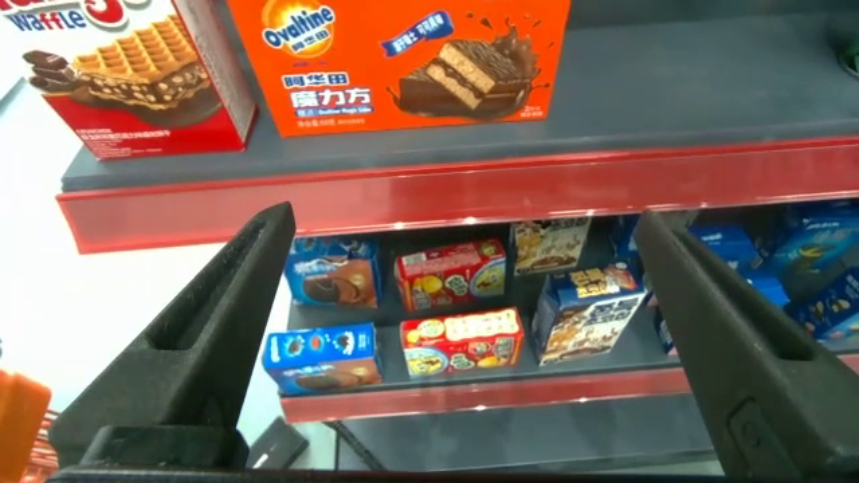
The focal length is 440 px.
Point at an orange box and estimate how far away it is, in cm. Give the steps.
Pixel: (401, 61)
Edge pixels: (254, 68), (556, 68)
Apparent size = 556 - 254 = 302 px
Real size ≈ 17.8 cm
Distance from the camera = focal length * real size / apparent size = 440 * 17.8 / 302 = 25.9 cm
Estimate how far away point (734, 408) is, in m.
0.085
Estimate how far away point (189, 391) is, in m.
0.074
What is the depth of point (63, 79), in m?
0.244
